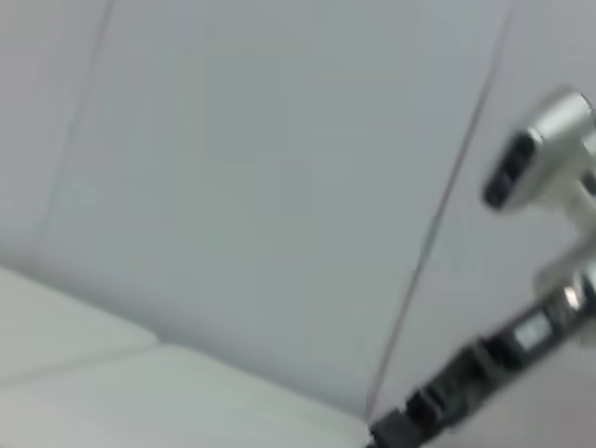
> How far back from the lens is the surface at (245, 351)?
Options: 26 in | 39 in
39 in
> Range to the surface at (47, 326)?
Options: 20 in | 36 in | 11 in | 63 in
36 in
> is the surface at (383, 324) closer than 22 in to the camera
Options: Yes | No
No
